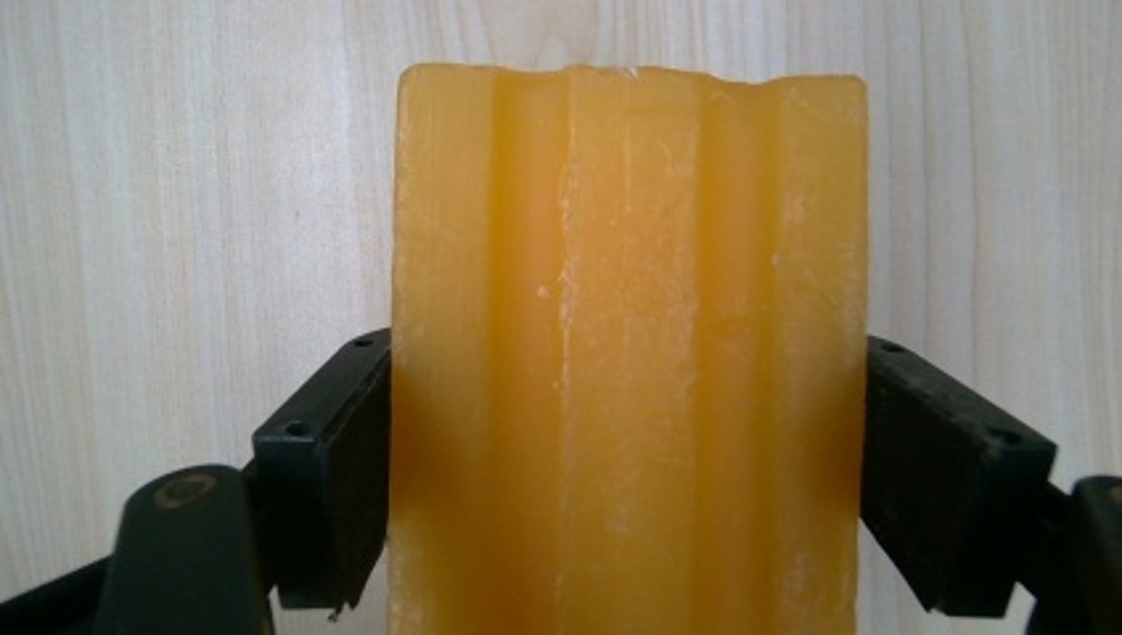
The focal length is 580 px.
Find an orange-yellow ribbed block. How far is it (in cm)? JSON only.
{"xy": [628, 231], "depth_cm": 7.6}
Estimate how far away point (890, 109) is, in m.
0.166
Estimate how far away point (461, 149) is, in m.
0.078
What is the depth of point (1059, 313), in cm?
16.9
